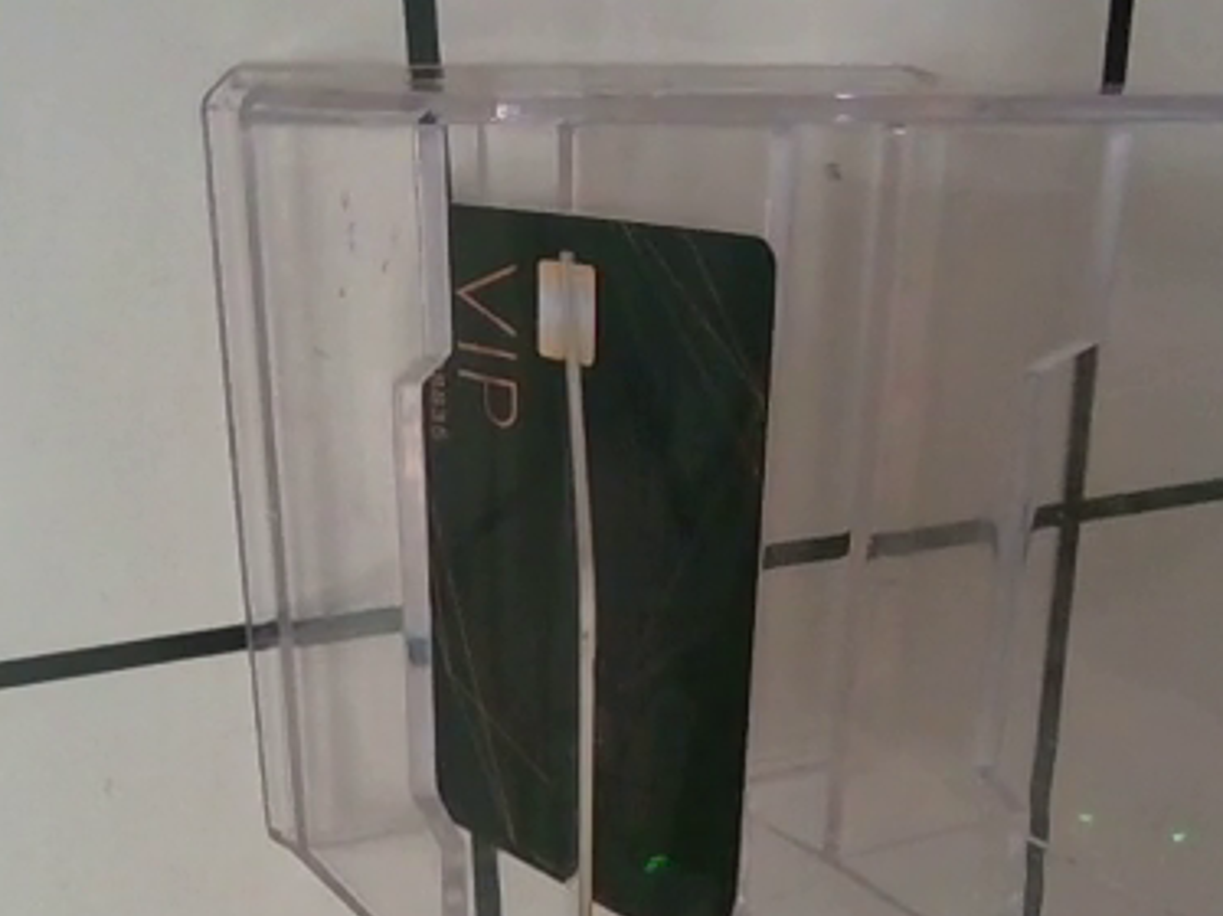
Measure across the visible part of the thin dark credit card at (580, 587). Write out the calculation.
Actual size ≈ 3.5 cm
Edge pixels: (432, 579), (752, 598)
Apparent size = √((752 − 432)² + (598 − 579)²) = 321 px
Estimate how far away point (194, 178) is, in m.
0.155
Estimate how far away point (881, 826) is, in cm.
22.0
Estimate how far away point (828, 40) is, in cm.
17.0
